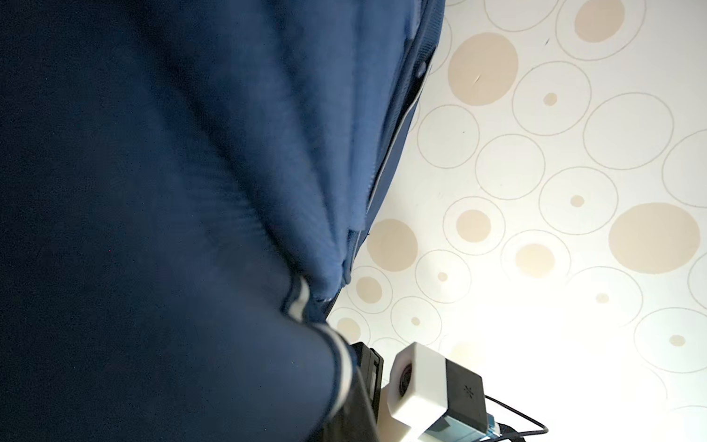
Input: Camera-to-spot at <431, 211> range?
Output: roughly 61.2 cm
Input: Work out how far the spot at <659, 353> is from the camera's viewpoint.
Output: roughly 55.4 cm
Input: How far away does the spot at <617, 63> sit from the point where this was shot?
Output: roughly 47.4 cm
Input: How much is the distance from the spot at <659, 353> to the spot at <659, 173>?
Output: roughly 27.5 cm
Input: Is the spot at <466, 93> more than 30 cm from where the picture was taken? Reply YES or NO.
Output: YES
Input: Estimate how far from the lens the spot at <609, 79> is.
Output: roughly 48.2 cm
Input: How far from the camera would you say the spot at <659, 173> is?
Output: roughly 49.3 cm
